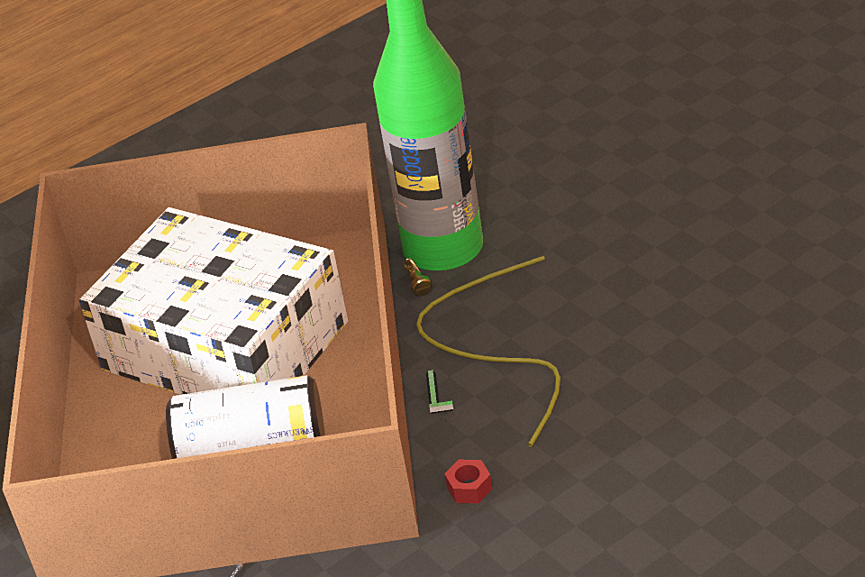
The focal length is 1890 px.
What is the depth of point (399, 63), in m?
1.604
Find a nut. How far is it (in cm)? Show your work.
Location: (466, 473)
Endpoints: (446, 481), (490, 481)
Apparent span = 490 − 446 = 44 px
Actual span ≈ 3.5 cm
Depth = focal length × actual span / apparent span = 1890 × 3.5 / 44 = 150.3 cm
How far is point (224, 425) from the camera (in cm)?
152.3
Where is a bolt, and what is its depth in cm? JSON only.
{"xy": [418, 280], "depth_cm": 169.5}
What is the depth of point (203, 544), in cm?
147.1
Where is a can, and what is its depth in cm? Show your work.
Location: (243, 416)
Endpoints: (167, 428), (320, 404)
Apparent span = √((320 − 167)² + (428 − 404)²) = 155 px
Actual span ≈ 12.5 cm
Depth = focal length × actual span / apparent span = 1890 × 12.5 / 155 = 152.4 cm
